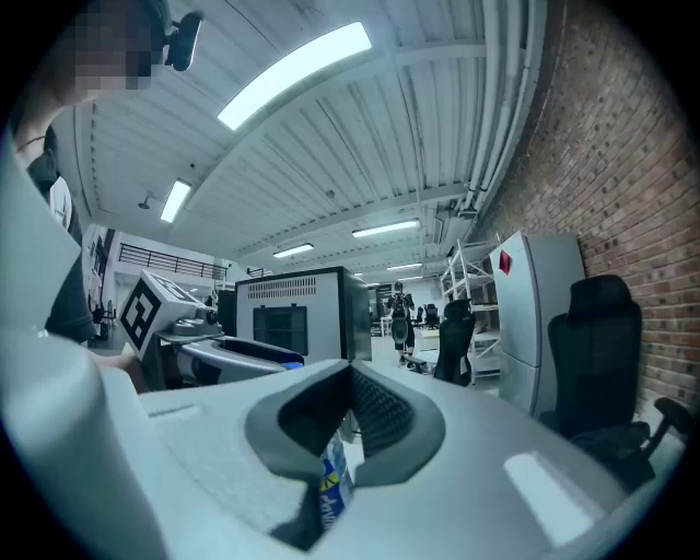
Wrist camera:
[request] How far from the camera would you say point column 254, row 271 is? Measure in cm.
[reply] 438.0 cm
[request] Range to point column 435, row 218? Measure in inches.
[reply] 110.5 in
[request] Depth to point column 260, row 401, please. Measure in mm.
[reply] 49 mm
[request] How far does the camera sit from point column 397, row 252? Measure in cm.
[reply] 379.0 cm
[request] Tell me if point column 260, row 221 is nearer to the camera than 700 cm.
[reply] yes
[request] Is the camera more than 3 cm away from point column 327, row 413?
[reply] yes
